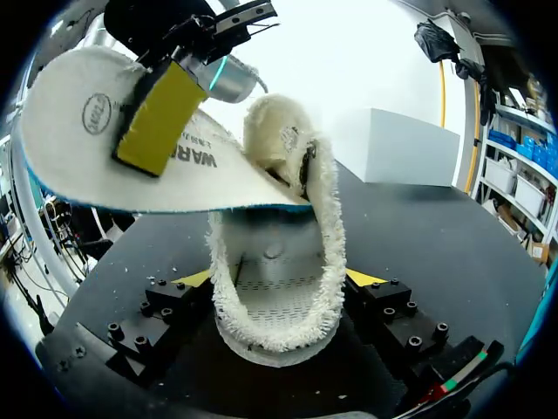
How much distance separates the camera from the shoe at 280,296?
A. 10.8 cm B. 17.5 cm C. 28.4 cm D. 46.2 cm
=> A.
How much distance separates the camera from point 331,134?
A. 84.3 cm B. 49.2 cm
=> B.
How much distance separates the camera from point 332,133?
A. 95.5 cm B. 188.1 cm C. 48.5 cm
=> C.
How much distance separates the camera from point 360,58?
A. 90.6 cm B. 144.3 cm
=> A.
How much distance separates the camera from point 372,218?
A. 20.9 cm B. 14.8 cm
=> A.
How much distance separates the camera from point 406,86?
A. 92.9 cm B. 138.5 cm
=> A.
